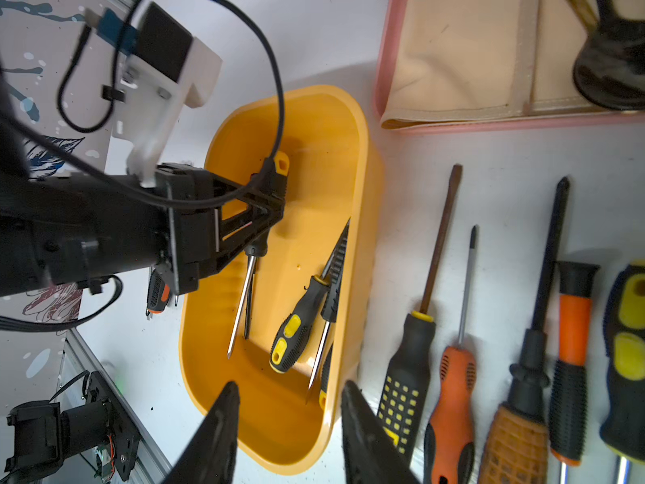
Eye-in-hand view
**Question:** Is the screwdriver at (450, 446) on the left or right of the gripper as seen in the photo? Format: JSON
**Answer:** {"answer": "right"}

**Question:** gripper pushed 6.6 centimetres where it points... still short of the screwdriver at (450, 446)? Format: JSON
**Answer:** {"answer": false}

